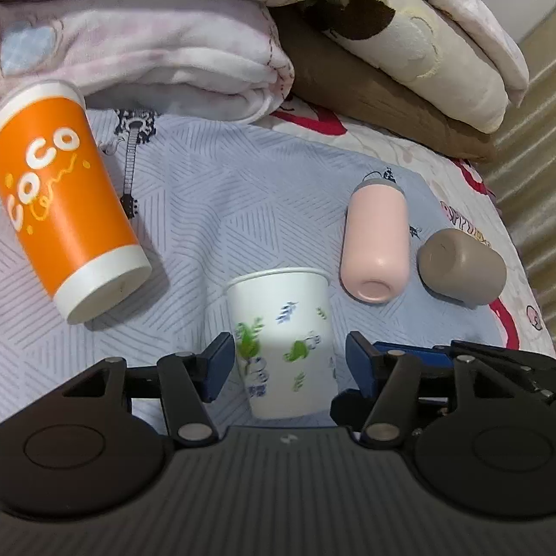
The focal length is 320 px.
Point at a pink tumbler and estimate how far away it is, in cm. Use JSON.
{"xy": [375, 240], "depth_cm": 25.7}
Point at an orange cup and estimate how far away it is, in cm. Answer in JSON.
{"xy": [64, 202], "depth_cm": 12.8}
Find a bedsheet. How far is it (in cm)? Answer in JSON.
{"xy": [240, 206], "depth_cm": 26.8}
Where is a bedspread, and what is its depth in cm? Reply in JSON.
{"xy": [219, 206], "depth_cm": 25.5}
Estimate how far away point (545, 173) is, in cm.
82.5
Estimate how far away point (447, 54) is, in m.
0.391
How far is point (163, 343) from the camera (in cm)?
18.0
